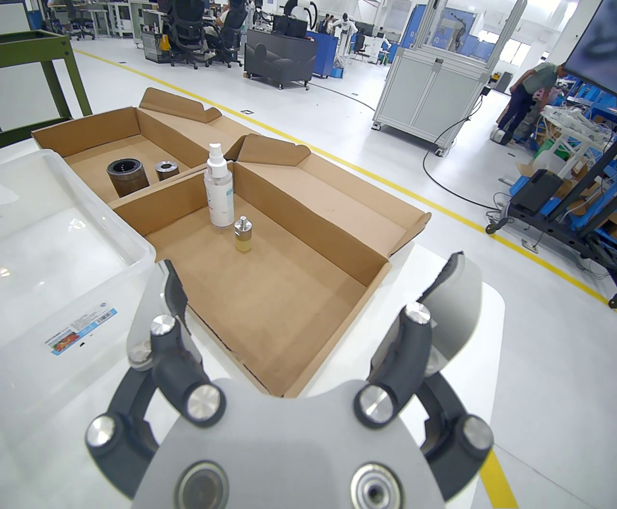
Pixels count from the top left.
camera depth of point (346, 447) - 2.0 in
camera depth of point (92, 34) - 168.2 in
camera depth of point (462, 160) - 104.7 in
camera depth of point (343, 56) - 209.5 in
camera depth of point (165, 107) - 22.7 in
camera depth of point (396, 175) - 81.5 in
